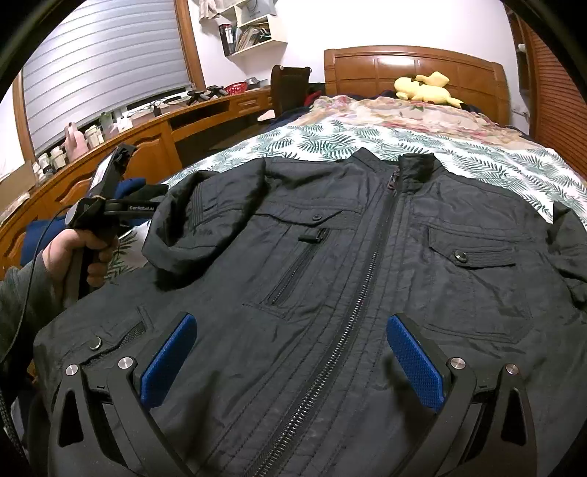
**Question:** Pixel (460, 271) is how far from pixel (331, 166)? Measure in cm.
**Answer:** Roughly 25.6 cm

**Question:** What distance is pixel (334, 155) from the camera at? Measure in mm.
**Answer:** Roughly 452 mm

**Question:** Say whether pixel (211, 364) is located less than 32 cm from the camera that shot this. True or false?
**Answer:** True

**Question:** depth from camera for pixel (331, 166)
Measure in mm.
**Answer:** Roughly 347 mm

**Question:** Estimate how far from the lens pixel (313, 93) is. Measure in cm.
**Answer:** Roughly 128.6 cm

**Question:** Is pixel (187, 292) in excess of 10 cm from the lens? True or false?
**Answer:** True

